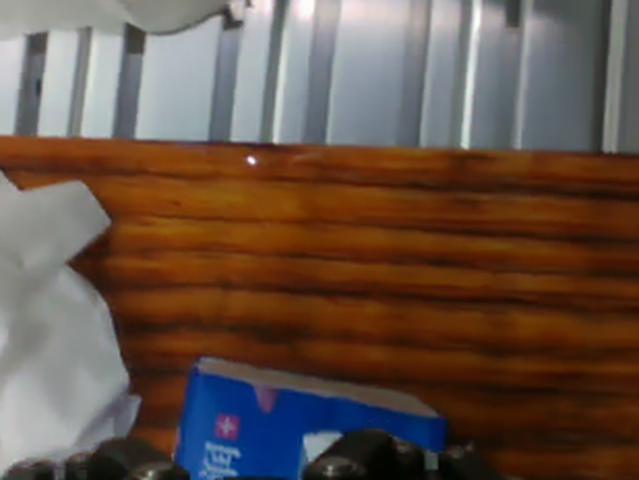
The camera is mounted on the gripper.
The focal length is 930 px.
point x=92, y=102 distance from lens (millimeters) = 377
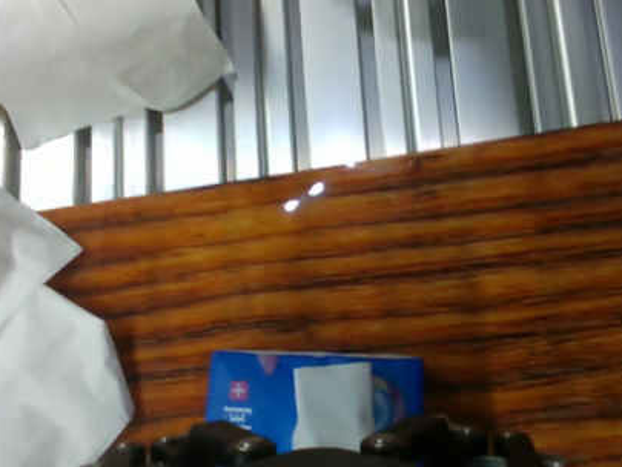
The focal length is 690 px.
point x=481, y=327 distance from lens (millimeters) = 333
